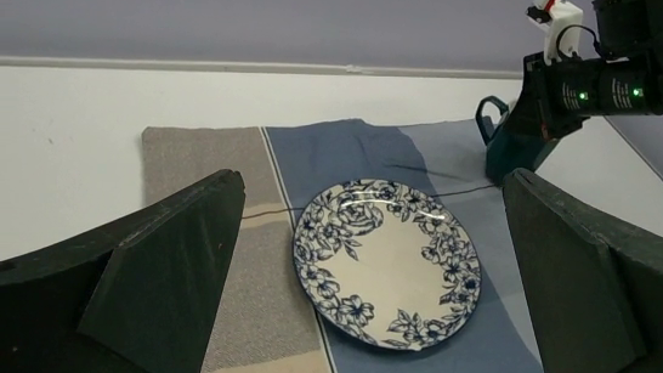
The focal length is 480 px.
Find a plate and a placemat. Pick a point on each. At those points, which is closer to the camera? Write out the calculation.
Plate: pixel (386, 264), depth ~ 52.9 cm
Placemat: pixel (273, 355), depth ~ 42.4 cm
Depths: 42.4 < 52.9
Closer: placemat
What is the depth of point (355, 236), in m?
0.543
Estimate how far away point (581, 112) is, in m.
0.502
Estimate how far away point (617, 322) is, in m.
0.076
